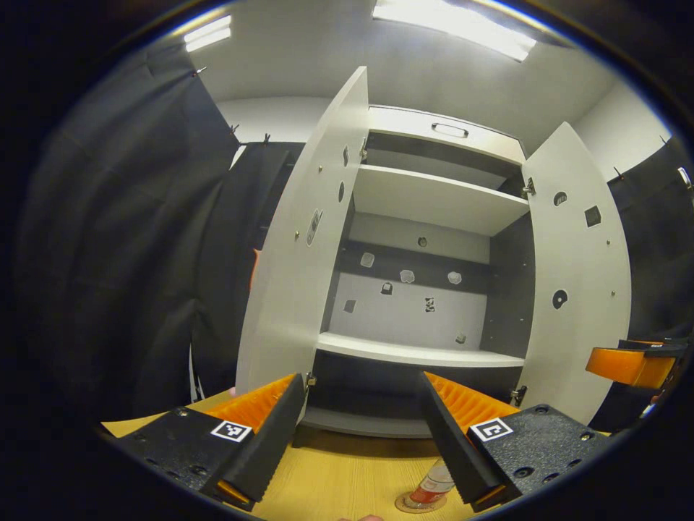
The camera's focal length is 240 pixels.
The point at (389, 313) is how far from the point at (198, 376)? Give it in cm.
90.7 centimetres.
Checking: how far is the point at (488, 270) from my camera right now? Give it in cm.
68.6 centimetres.
how far away is the point at (387, 409) from the camera in this shot
Give it in cm.
47.5 centimetres.
the depth at the point at (198, 376)? Give it in cm.
75.6 centimetres.
I'd like the distance from the camera to the point at (455, 200). Give it in cm.
56.5 centimetres.
How much farther away does the point at (191, 216) sit than the point at (332, 311)? Give it in cm.
11.3 centimetres.
Let me know the depth of the point at (389, 313). Give it in cm.
68.4 centimetres.
